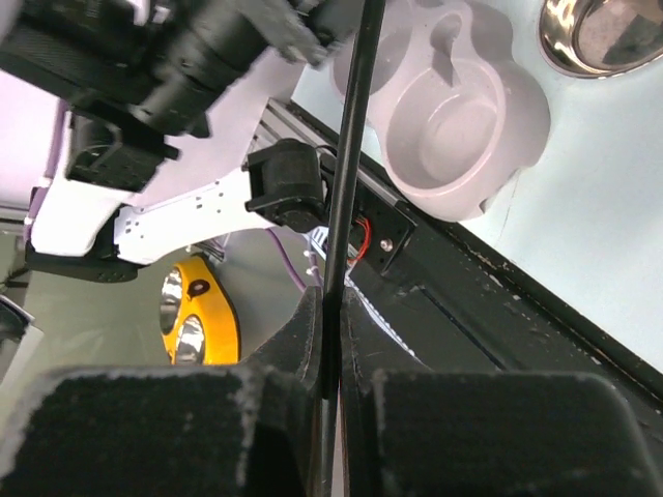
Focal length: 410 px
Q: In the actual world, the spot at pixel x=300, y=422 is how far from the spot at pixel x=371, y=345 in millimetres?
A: approx. 46 millimetres
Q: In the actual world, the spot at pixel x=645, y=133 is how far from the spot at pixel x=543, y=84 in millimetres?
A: approx. 100 millimetres
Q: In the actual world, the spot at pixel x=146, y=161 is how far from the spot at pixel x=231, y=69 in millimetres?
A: approx. 100 millimetres
